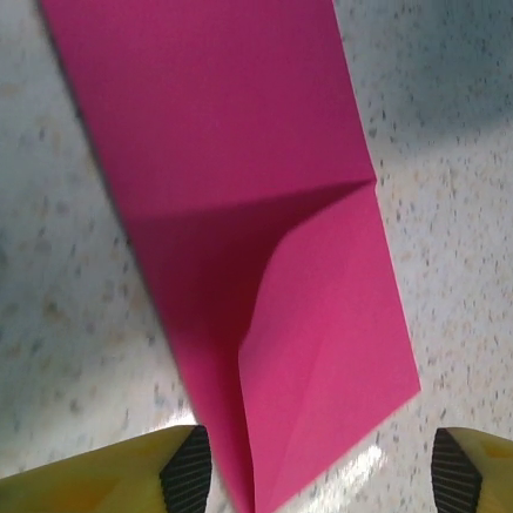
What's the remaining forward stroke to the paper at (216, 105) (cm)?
7.4 cm from the fingertips.
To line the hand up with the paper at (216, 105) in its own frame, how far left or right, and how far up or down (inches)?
Move 1.2 in left and 2.3 in up.
